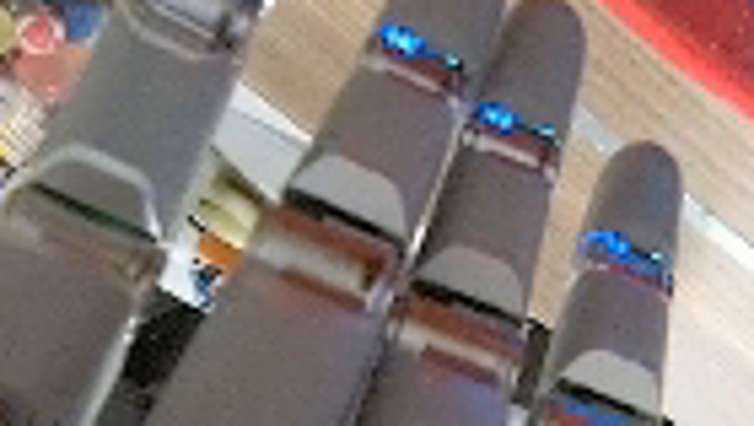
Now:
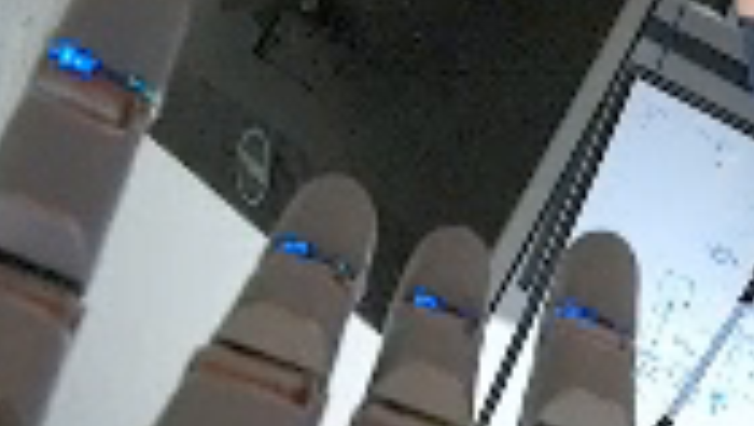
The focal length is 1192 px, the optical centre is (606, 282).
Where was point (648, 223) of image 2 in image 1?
out of view
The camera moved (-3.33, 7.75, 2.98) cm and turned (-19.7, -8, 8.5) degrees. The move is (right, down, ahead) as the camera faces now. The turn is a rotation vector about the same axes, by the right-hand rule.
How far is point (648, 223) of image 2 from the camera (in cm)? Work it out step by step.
Same point in image 1: out of view, so can't triangulate
Depth ≈ 214.9 cm
